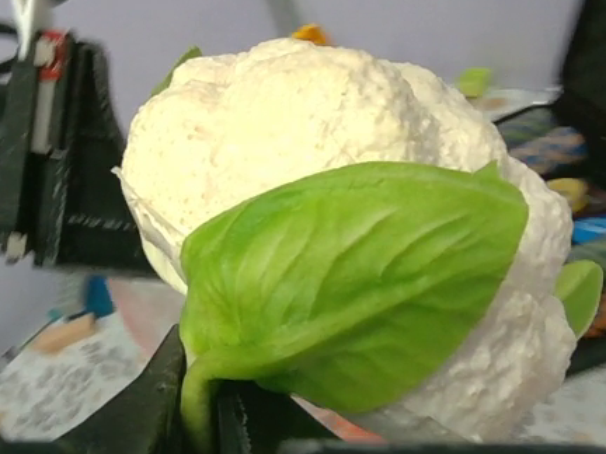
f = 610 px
Question: Say the depth of pixel x=197, y=271.
[A] 20 centimetres [B] 10 centimetres
Answer: B

Question: Need depth of pixel x=401, y=196 from the camera.
[A] 9 centimetres [B] 17 centimetres [C] 31 centimetres [D] 5 centimetres
Answer: A

Question: Which is nearest the camera out of pixel x=24, y=220 and pixel x=396, y=366?
[A] pixel x=24, y=220 [B] pixel x=396, y=366
Answer: B

Question: Need the farther of pixel x=335, y=129 and pixel x=479, y=10 from the camera.
[A] pixel x=479, y=10 [B] pixel x=335, y=129
Answer: A

Question: Tell me how far into the scene pixel x=372, y=325 sits, measured from the camera.
[A] 7 centimetres [B] 13 centimetres [C] 9 centimetres [D] 5 centimetres
Answer: C

Question: Compute the norm of the vector from pixel x=479, y=10 to pixel x=401, y=196.
[A] 122 centimetres [B] 74 centimetres
Answer: B

